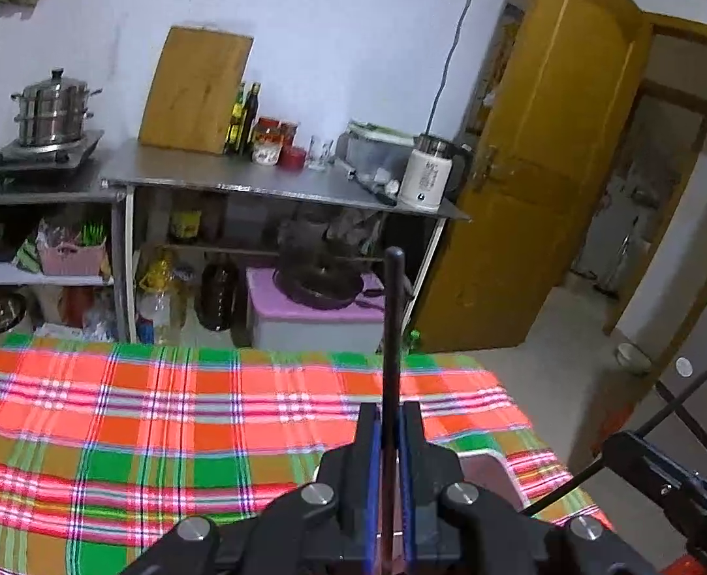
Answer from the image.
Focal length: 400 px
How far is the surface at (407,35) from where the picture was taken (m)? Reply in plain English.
Roughly 1.36 metres.

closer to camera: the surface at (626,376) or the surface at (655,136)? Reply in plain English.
The surface at (626,376) is the nearer one.

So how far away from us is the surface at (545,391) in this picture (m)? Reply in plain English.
Estimated at 1.82 metres.

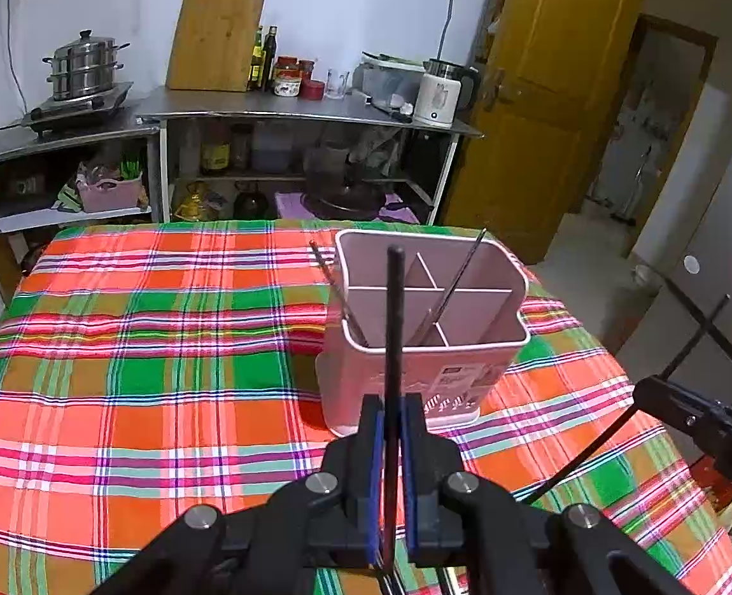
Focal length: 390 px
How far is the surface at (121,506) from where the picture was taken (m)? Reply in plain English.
Roughly 0.21 metres.

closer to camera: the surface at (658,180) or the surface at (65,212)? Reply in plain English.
The surface at (65,212) is the nearer one.

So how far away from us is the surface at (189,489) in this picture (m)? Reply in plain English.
Estimated at 0.24 metres.

